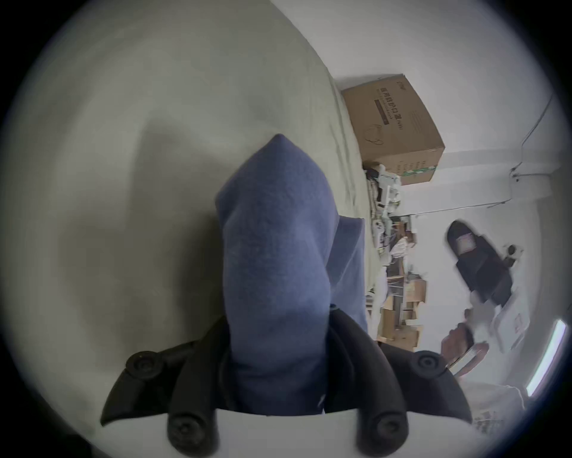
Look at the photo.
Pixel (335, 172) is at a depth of 30 cm.
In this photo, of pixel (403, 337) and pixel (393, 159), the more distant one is pixel (403, 337).
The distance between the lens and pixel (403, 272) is 228 cm.
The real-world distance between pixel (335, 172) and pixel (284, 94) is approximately 17 cm.
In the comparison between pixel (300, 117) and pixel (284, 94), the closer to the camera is pixel (284, 94).
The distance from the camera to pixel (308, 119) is 23 cm.
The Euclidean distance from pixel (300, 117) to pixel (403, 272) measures 294 cm.
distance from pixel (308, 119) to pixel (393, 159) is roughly 78 cm
